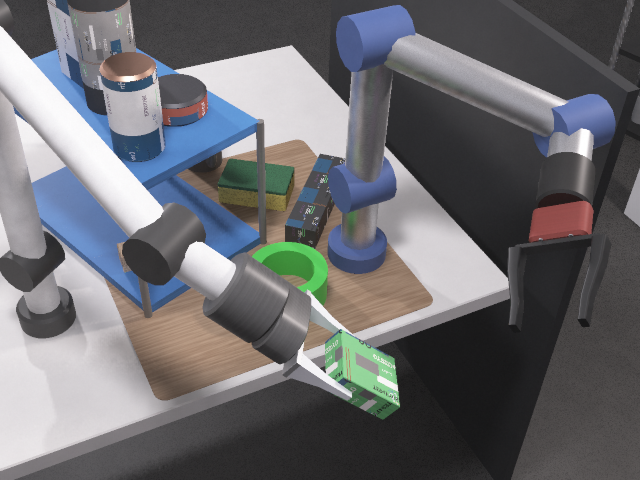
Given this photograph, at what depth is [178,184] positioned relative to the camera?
4.350 ft

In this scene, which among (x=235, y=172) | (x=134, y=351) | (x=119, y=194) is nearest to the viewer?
(x=119, y=194)

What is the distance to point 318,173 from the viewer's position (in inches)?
51.98

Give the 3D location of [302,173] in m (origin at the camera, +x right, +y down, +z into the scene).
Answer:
(-0.030, -0.112, 1.381)

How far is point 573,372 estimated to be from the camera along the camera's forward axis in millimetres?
1849

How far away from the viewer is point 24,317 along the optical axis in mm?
1076

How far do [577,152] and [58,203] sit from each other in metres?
0.784

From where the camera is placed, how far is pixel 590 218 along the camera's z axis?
90.2 centimetres

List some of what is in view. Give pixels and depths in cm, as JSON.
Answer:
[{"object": "can", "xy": [182, 99], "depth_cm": 107.3}]

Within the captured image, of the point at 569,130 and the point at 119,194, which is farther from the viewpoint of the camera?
the point at 569,130

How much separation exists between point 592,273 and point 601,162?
303mm

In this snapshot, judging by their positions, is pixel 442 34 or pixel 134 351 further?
pixel 442 34

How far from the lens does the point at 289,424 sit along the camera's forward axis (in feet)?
5.654

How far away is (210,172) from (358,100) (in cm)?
42.5

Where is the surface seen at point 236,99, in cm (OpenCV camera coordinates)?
(-15.8, -26.6, 155.0)

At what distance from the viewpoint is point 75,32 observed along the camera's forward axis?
1.035 m

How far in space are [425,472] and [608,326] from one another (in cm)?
62.8

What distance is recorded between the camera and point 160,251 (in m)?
0.755
